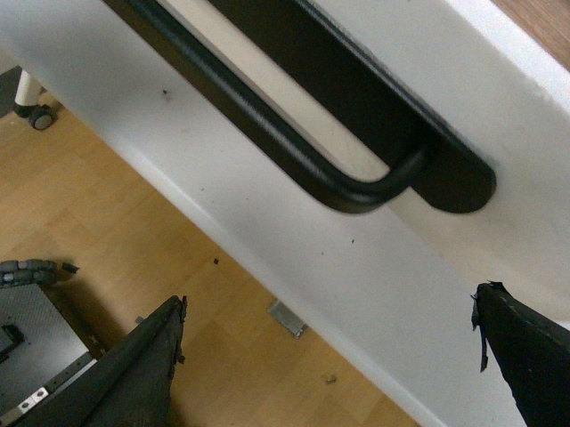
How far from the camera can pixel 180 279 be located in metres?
0.973

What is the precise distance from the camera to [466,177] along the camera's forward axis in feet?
0.334

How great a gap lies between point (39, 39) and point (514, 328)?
35.1cm

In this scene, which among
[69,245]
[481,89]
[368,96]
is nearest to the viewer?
[481,89]

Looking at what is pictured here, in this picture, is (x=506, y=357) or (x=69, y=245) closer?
(x=506, y=357)

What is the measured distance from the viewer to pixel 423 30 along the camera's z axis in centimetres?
8.3

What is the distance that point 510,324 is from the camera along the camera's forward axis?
85mm

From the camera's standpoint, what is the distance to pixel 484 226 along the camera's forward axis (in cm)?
11.4

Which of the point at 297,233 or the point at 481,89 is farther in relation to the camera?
the point at 297,233

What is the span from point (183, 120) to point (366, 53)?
0.208 m

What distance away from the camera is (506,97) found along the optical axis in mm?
81

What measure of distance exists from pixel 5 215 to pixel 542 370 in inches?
46.57

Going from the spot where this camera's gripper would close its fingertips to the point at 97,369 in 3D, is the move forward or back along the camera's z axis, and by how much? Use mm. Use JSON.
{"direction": "back", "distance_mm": 29}

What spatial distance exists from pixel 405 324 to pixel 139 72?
0.284 meters

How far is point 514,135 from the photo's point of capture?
86mm

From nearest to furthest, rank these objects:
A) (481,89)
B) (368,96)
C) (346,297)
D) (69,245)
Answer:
(481,89) < (368,96) < (346,297) < (69,245)

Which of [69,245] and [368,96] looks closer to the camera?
[368,96]

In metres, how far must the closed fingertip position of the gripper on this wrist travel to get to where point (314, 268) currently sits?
0.163

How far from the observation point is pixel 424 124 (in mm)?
98

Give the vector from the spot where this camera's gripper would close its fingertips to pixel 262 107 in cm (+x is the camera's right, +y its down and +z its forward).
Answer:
(-1.4, -5.3, -0.3)

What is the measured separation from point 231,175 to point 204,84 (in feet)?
0.553

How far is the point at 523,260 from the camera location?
0.371 ft

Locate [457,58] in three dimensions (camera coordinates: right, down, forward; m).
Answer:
(0.040, -0.038, 0.083)

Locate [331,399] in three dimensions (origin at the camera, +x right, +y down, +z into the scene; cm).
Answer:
(12.4, 48.6, 94.0)

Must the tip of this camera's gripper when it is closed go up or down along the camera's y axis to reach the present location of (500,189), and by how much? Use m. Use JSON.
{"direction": "up", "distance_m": 0.030}

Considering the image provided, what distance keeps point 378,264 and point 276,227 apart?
0.276ft

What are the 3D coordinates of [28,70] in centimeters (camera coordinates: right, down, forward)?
(-19.2, -11.0, 26.3)
